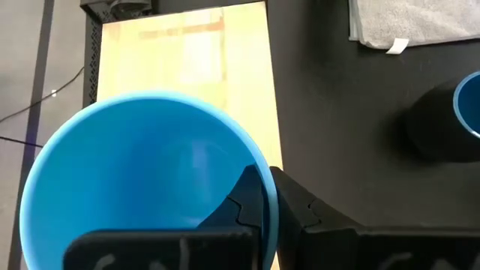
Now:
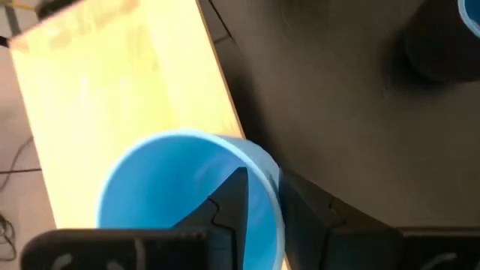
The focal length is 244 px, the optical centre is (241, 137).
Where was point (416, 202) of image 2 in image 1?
hidden
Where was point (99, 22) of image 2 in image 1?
[187, 31]
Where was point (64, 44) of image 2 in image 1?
[150, 38]
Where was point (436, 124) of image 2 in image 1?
[418, 191]
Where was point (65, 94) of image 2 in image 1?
[138, 76]
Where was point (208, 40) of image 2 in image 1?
[271, 71]
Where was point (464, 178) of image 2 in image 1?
hidden
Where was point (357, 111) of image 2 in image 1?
[358, 163]
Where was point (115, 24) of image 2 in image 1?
[199, 37]
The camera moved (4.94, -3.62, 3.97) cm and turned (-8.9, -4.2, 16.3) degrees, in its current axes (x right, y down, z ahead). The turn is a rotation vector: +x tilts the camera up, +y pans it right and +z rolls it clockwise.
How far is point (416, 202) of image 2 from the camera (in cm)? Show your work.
Same point in image 1: hidden, so can't triangulate
Depth by eye: about 29.0 cm
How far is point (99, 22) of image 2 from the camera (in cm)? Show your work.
Same point in image 1: (187, 31)
Lens distortion: small
With the camera's turn undone = (187, 31) rotated by (8.9, 4.2, -16.3) degrees = (167, 4)
Disparity in x = 167 - 99 = 68 px
Pixels from centre = 167 - 241 = -74 px
Depth = (focal length * move right - pixels from centre * move ahead) / disparity = (244 * 4.94 - (-74) * 3.97) / 68 = (1205.36 - (-293.78)) / 68 = 1499.14 / 68 = 22.0 cm
